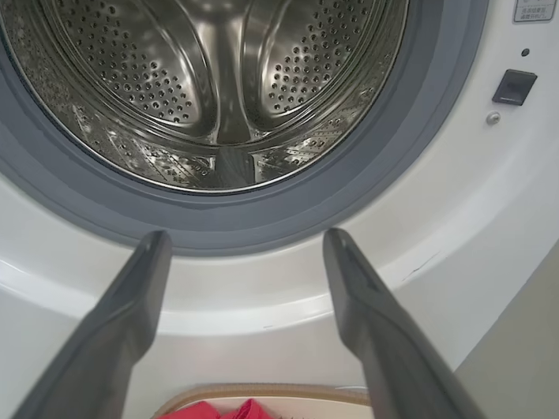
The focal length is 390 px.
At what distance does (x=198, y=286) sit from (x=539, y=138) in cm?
29.7

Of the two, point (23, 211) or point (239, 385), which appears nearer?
point (23, 211)

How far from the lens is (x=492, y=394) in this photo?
651mm

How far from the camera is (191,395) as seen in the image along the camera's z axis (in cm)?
39.9

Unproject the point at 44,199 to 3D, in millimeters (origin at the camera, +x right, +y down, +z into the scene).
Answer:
(-181, -8, 280)

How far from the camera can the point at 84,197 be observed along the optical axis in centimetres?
29.4

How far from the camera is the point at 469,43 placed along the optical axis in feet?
0.802

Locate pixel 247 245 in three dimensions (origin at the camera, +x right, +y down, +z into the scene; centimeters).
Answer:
(-2.9, 3.1, 34.3)

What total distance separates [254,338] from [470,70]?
298 millimetres

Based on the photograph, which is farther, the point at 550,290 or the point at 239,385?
the point at 550,290

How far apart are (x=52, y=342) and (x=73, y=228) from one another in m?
0.119

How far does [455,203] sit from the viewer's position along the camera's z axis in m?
0.314

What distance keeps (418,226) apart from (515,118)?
106 mm

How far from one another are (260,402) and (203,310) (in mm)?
132

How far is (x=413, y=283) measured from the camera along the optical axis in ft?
1.167

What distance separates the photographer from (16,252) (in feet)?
0.987

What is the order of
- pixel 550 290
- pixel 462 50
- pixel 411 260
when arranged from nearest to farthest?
pixel 462 50
pixel 411 260
pixel 550 290

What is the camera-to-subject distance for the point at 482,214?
0.314 metres

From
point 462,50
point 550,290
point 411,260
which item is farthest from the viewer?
point 550,290

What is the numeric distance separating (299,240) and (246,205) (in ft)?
0.189

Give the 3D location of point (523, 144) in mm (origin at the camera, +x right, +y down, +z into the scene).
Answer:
(171, -46, 282)

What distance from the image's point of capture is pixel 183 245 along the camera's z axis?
33.7 cm
